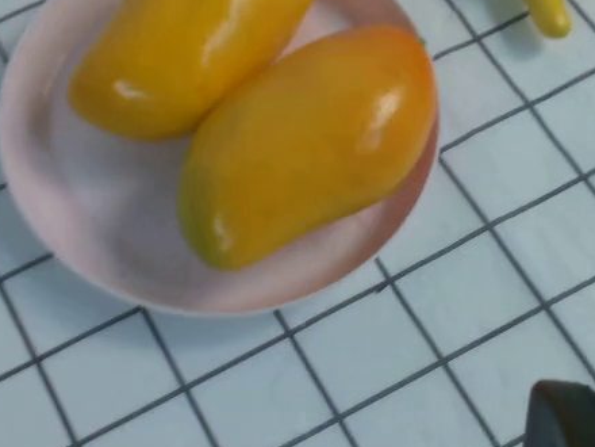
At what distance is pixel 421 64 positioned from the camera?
1.044 feet

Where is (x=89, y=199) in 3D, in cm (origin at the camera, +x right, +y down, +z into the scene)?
(-9.0, -1.0, 35.6)

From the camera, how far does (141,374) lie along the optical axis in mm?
330

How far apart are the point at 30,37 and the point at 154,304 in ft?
0.45

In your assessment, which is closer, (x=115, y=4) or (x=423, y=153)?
(x=423, y=153)

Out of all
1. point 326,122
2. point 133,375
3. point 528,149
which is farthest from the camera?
point 528,149

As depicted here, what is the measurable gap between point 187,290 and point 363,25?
0.481 feet

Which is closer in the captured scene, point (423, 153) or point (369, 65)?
point (369, 65)

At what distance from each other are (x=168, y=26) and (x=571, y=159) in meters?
0.18

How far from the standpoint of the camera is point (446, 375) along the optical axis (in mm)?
325

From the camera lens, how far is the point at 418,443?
31.5 centimetres

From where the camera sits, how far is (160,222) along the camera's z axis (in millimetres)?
351

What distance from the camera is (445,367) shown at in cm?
32.6

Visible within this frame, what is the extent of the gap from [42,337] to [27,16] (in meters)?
0.16

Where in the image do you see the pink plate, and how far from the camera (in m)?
(83, 193), 0.356 m

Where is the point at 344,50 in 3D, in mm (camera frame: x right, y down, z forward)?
(18, -66, 317)

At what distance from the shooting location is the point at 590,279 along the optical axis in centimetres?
33.8

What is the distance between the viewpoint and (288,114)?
0.30m
